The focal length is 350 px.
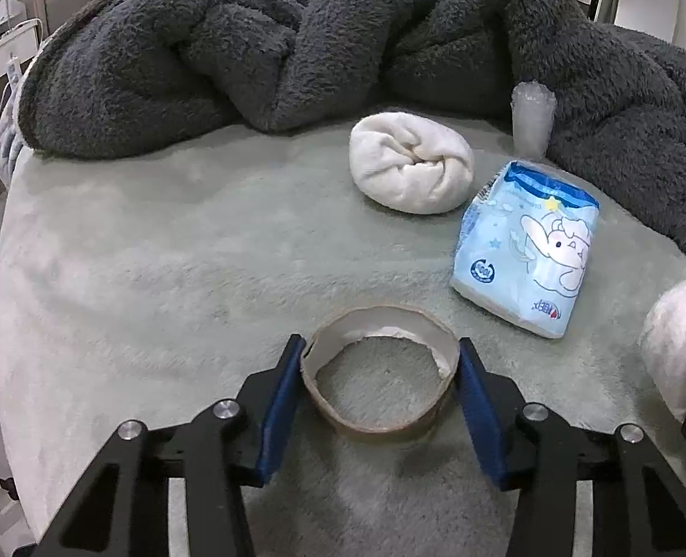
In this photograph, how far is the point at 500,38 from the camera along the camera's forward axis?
19.0 centimetres

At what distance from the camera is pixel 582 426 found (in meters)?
0.10

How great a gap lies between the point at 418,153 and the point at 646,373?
6.43 inches

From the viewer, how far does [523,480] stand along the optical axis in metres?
0.06

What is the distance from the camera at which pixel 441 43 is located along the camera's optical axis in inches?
8.28

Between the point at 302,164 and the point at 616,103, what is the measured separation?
0.24 metres

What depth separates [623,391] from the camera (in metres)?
0.11

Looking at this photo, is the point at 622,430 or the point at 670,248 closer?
the point at 622,430

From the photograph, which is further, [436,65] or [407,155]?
[436,65]

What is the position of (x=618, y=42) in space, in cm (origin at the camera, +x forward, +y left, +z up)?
(15.1, -20.3, 17.7)

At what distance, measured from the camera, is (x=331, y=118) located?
262 millimetres

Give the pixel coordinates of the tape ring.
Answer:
[383, 373]

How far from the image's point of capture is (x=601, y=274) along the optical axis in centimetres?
15.4

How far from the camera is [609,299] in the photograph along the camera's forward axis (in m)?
0.14

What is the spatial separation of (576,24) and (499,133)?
0.12m

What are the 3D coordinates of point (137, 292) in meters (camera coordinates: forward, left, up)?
(0.149, 0.102, -0.008)

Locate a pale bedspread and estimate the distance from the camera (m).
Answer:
(185, 249), 0.167 m

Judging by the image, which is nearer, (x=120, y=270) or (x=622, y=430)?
(x=622, y=430)

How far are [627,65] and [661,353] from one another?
228 mm

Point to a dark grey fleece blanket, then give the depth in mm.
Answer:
[439,47], 212 mm
